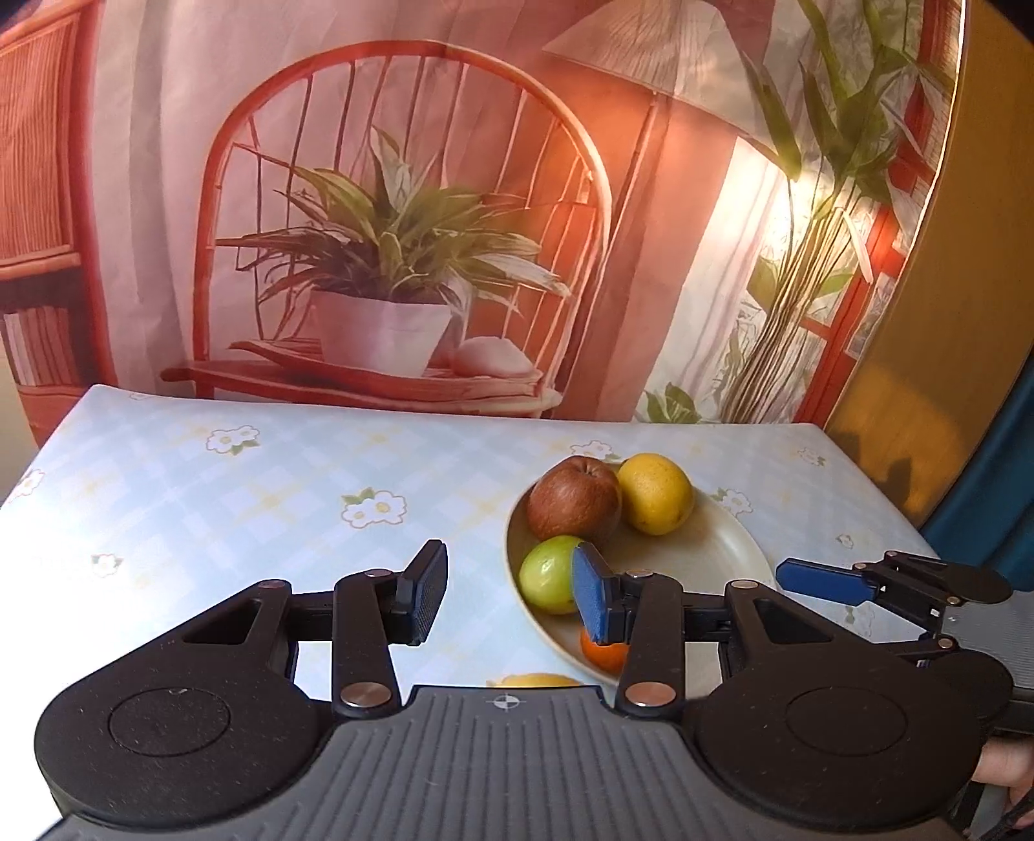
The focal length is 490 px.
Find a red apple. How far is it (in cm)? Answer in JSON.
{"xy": [576, 497], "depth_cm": 28.7}
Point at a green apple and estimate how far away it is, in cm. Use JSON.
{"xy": [543, 576], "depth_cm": 25.6}
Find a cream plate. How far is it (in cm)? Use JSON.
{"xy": [712, 550], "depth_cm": 34.0}
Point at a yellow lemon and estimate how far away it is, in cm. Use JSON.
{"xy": [658, 495], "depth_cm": 32.0}
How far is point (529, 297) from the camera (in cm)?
47.7
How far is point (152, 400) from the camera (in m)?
0.36
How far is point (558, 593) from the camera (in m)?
0.25
